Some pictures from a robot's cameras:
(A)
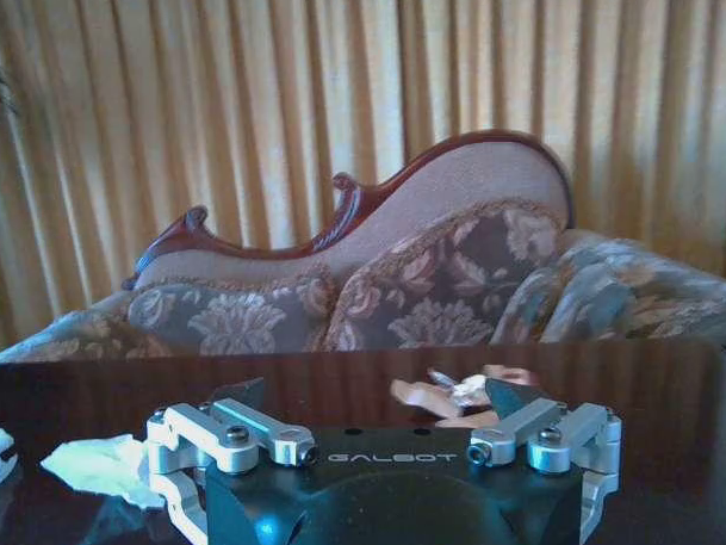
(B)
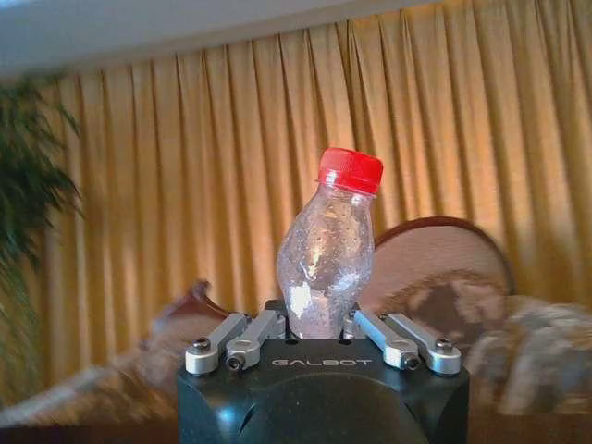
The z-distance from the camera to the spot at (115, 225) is 2.40 m.
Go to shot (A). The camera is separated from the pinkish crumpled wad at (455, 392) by 0.41 m.
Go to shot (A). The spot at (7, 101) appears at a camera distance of 2.16 m.
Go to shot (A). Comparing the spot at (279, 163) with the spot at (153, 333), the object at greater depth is the spot at (279, 163).
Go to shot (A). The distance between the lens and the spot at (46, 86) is 2.17 m.
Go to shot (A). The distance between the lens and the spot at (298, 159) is 2.20 m.
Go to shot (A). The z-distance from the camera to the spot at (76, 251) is 2.34 m.
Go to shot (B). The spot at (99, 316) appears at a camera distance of 2.37 m.
